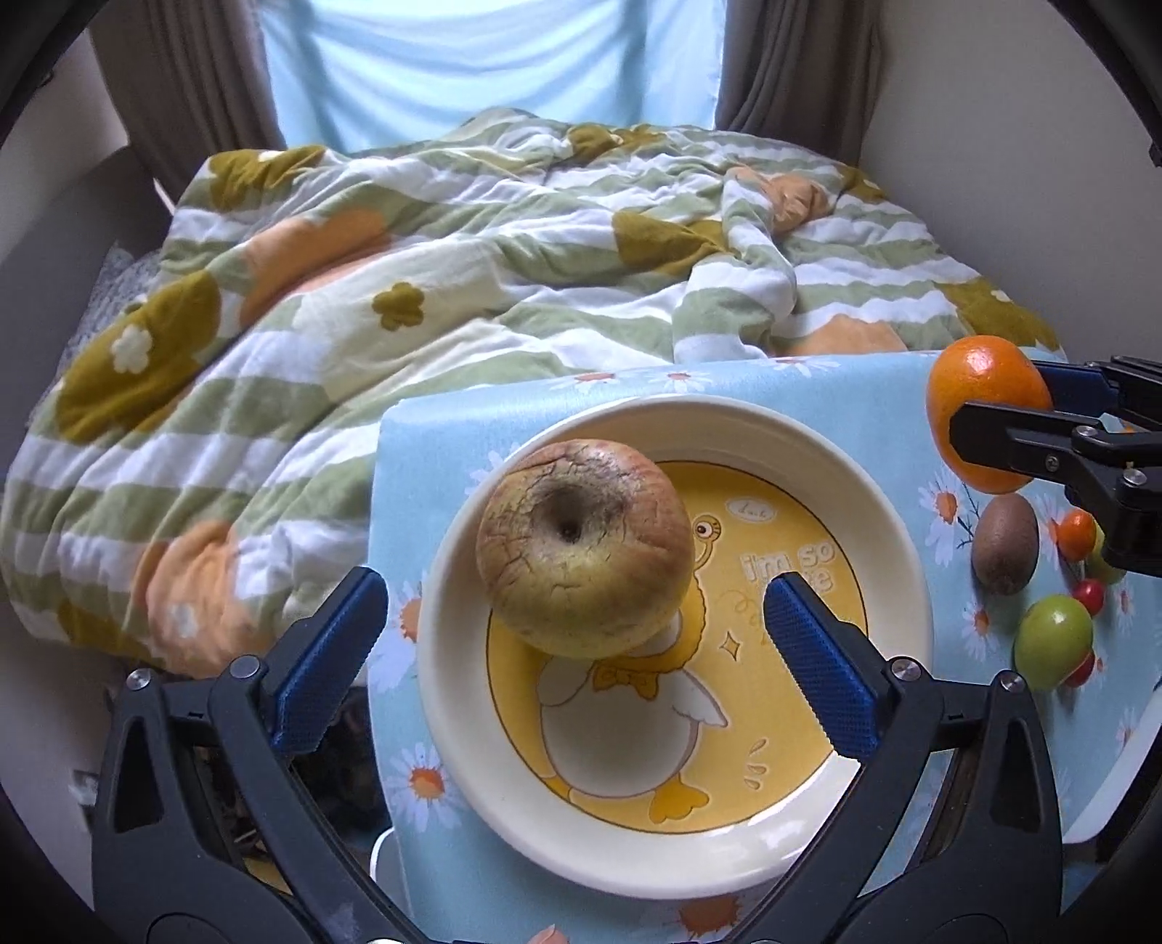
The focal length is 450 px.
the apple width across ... 66 mm
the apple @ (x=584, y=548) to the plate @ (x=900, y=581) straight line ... 140 mm
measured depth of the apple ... 121 mm
